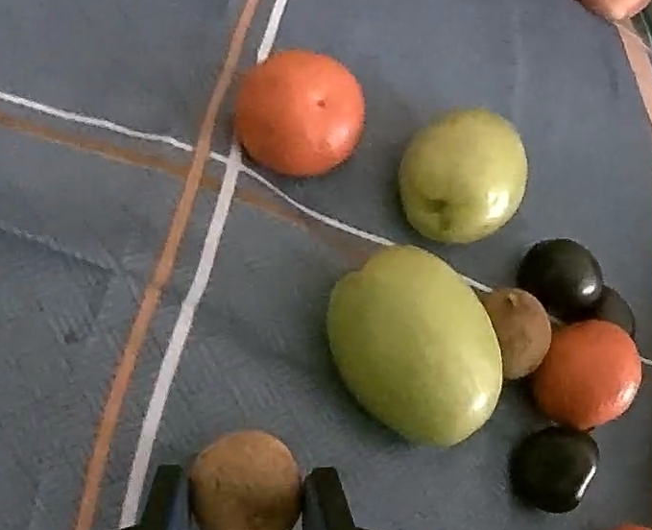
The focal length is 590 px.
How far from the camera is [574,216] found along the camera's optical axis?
0.726 feet

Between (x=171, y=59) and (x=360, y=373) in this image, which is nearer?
(x=360, y=373)

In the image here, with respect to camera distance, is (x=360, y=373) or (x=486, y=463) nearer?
(x=360, y=373)

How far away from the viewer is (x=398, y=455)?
0.502 feet

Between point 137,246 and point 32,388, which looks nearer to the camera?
point 32,388

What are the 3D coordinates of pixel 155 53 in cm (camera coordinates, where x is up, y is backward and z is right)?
(6.7, -16.9, -5.1)

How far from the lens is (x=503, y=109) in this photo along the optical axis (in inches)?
8.90

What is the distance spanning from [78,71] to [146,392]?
96 millimetres

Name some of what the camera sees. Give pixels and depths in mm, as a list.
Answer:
- large green fruit (414,344): 134 mm
- dark plums (553,470): 157 mm

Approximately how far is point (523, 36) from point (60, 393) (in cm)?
24.8

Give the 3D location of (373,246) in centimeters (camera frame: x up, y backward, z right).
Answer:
(0.6, -17.5, 1.4)

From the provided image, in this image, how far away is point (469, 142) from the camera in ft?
0.543

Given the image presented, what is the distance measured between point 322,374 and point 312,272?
2.9 centimetres

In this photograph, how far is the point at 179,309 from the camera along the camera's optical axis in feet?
0.468

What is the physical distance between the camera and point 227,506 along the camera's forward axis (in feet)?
0.365

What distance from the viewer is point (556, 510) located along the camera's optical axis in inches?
6.26

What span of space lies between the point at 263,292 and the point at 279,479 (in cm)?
5.4

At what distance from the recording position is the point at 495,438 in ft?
0.554
